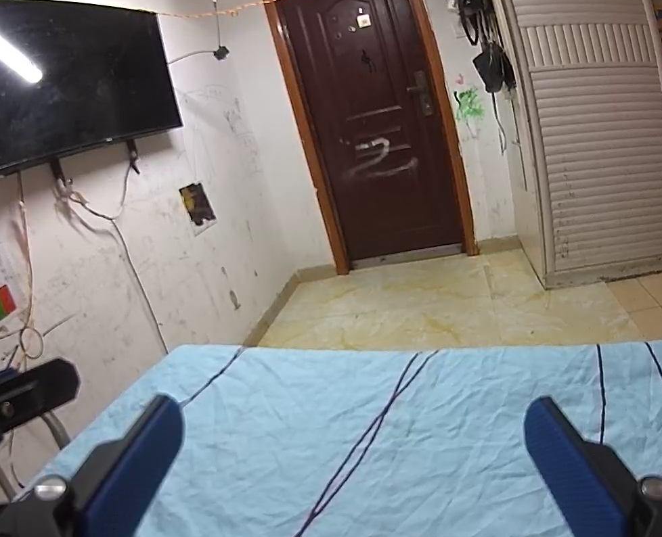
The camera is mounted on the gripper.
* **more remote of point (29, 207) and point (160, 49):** point (160, 49)
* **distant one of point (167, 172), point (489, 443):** point (167, 172)
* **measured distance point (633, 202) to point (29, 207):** 2.31 metres
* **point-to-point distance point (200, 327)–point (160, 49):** 1.19 metres
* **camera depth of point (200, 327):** 1.66 metres
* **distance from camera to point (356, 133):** 2.36 metres
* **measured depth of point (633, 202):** 1.53 metres
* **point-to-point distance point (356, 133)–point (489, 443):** 2.30 metres
